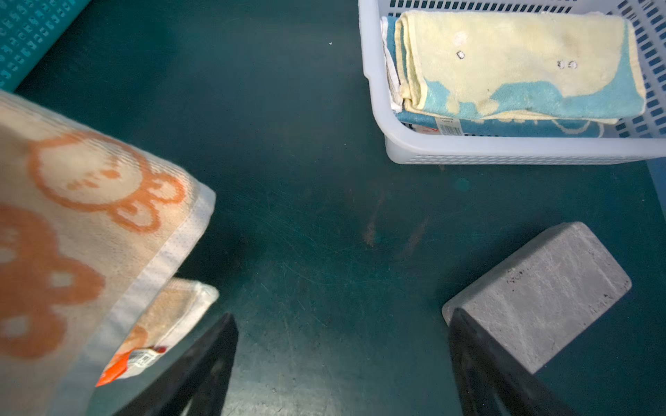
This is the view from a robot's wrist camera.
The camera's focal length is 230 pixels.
Moving forward 6 cm along where it's aimed, does the hand stay short of the grey block seen at (540, 291)?
=> Yes
Which way should the end effector shift to line up with the grey block seen at (540, 291), left or right?
=> Right
Along the gripper's forward direction, how far do the fingertips have left to the white basket seen at (375, 107)? Measure in centimeters.
=> Around 11.5 cm
Self-check: in my camera frame, up or down to aim at the white basket seen at (375, 107)?
=> Up
gripper to the white basket seen at (375, 107): go left or go right?
=> Right
